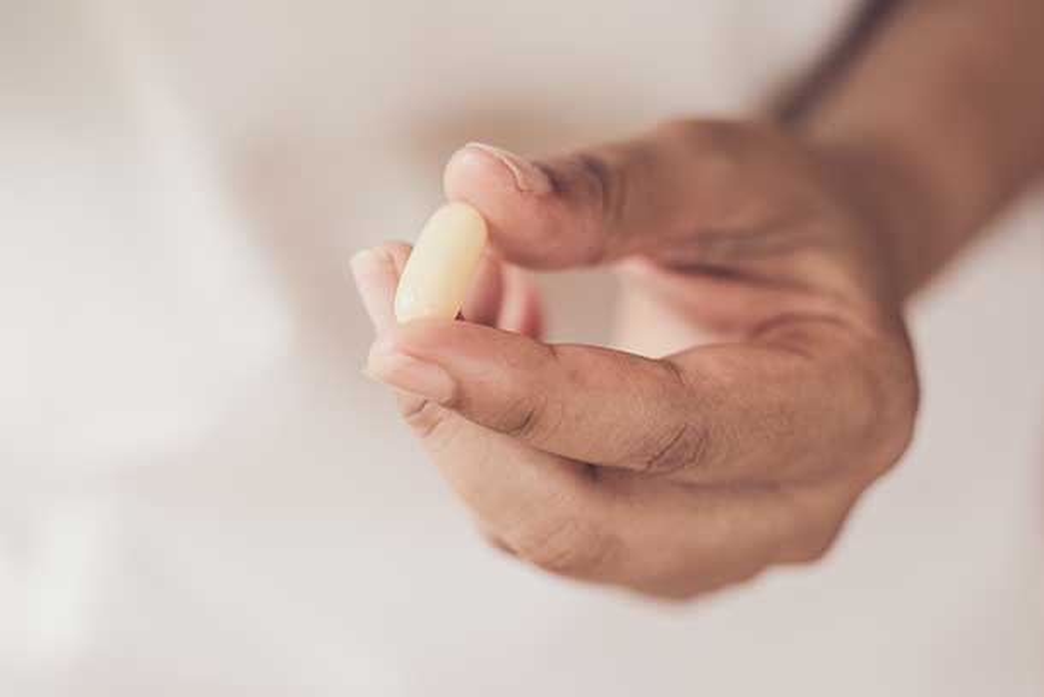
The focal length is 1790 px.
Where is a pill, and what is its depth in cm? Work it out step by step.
Position in the image: (442, 264)
Opposite edges: (403, 322), (471, 208)
Span in pixels = √((471 − 403)² + (322 − 208)²) = 133 px
Real span ≈ 2.0 cm
Depth = focal length × real span ÷ span in pixels = 1790 × 2.0 ÷ 133 = 26.9 cm
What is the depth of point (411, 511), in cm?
38.8
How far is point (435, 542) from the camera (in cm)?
39.3
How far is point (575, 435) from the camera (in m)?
0.265
